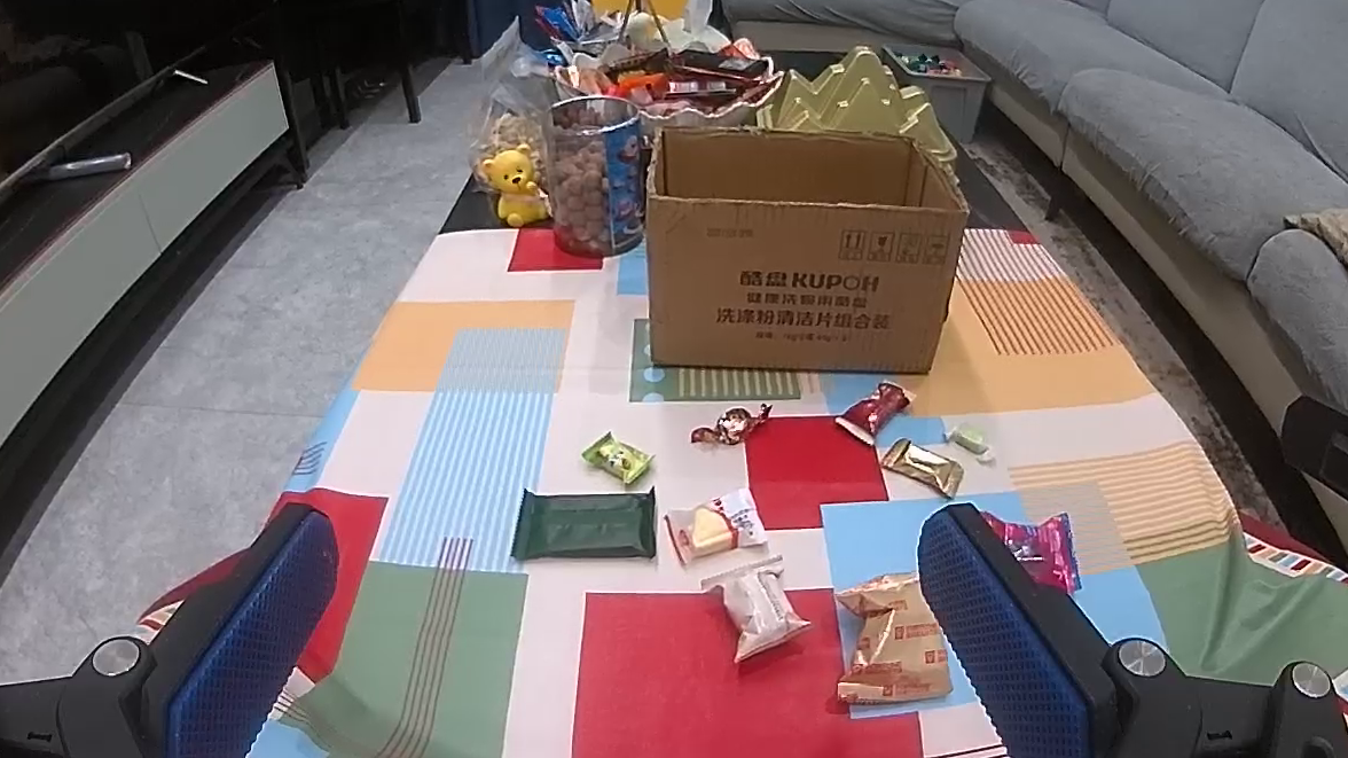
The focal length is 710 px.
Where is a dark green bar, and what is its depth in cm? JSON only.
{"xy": [584, 523], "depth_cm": 43.9}
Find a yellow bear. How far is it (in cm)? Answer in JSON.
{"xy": [516, 187], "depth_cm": 75.7}
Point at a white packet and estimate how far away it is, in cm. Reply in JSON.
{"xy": [755, 609], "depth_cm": 36.0}
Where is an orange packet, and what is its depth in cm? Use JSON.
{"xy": [890, 642], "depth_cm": 32.9}
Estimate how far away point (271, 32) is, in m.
1.683
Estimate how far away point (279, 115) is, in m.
1.732
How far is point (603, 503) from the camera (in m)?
0.452
